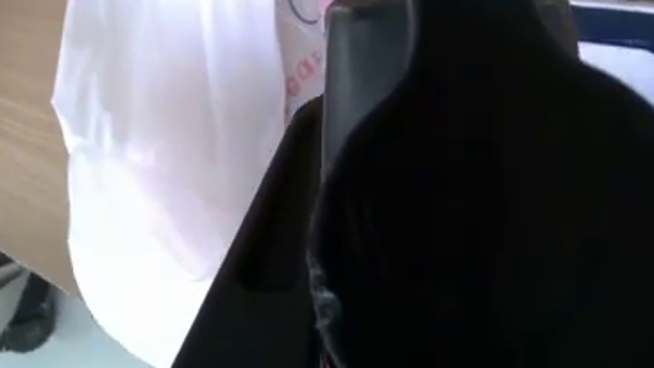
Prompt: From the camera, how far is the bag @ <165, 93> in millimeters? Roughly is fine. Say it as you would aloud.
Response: Three hundred fifty-four millimetres.

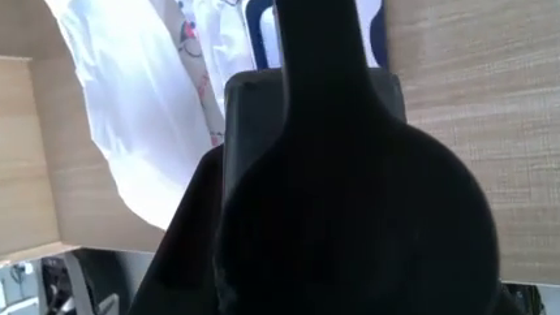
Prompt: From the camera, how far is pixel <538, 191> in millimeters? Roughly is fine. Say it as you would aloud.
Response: Two hundred eighty-nine millimetres.

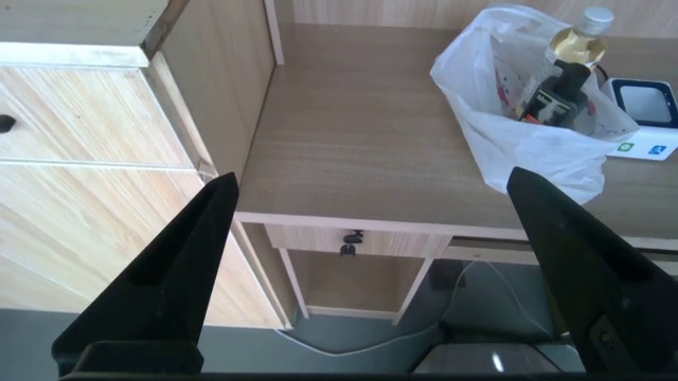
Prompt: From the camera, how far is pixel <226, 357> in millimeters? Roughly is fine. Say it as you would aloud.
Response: One thousand sixteen millimetres.

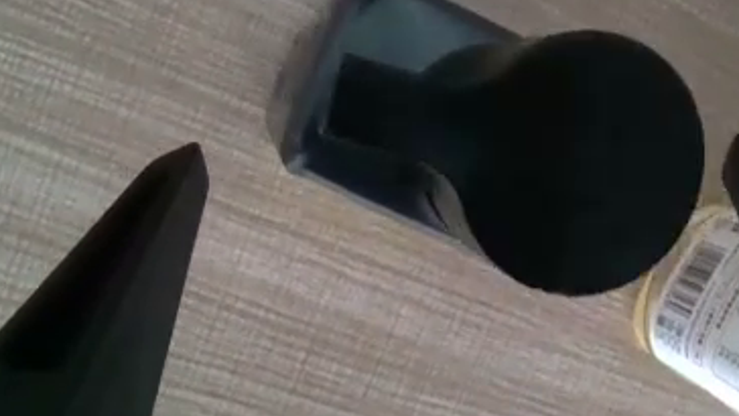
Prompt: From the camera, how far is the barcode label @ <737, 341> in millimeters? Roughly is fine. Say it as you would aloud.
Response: One hundred eighty-one millimetres.

